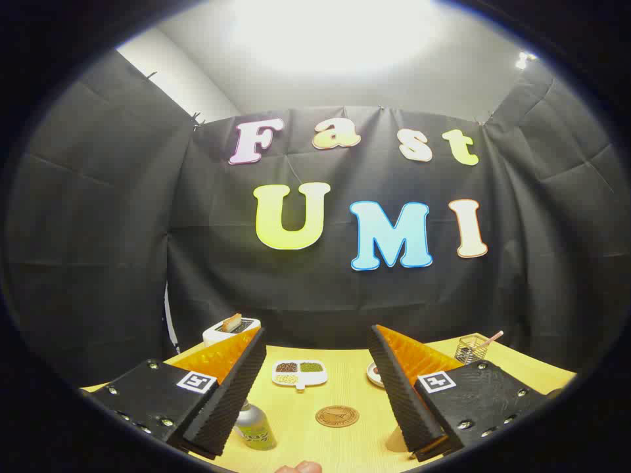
Q1. Is it the spot at pixel (x=397, y=360) or the spot at pixel (x=223, y=112) that's closer to the camera?
A1. the spot at pixel (x=397, y=360)

Q2. Which is further into the scene, the spot at pixel (x=381, y=286) or the spot at pixel (x=357, y=385)?
A2. the spot at pixel (x=381, y=286)

Q3. Is the distance from the camera to the spot at pixel (x=151, y=237) smaller than the distance from the camera to the spot at pixel (x=208, y=117)?
A3. yes

Q4. Report the depth value at the spot at pixel (x=173, y=197).
A4. about 87.8 centimetres

